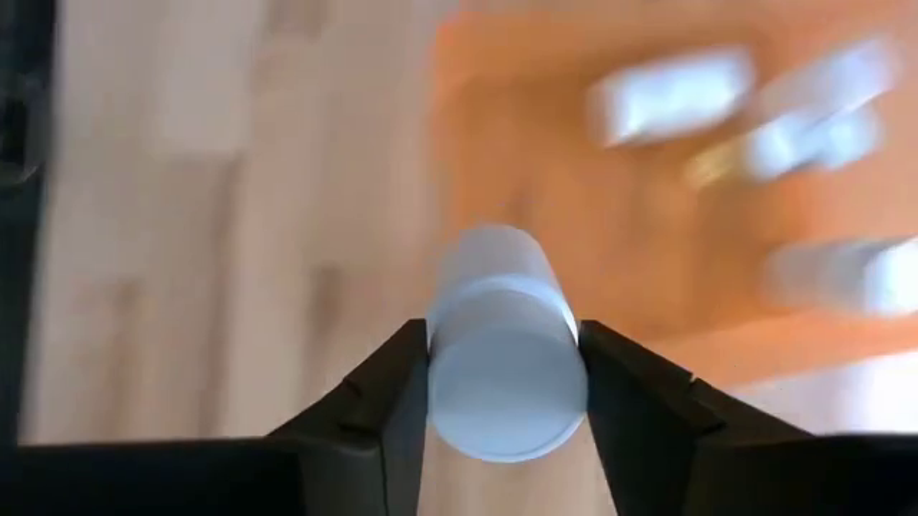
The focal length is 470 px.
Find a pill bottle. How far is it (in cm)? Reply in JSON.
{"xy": [504, 353], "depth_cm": 9.0}
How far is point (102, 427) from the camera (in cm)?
23.1
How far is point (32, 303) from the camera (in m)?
0.227
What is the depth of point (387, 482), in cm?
6.5
